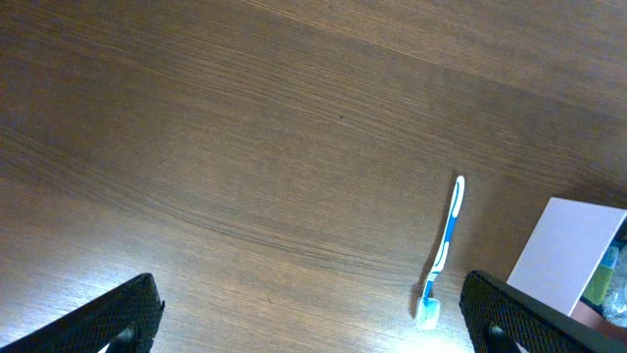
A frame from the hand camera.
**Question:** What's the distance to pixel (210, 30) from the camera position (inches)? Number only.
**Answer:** 14.6

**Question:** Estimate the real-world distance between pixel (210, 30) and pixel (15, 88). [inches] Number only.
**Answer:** 9.4

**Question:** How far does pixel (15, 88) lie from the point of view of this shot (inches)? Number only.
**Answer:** 14.6

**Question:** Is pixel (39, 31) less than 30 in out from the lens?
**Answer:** Yep

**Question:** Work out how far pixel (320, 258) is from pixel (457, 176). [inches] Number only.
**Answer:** 7.6

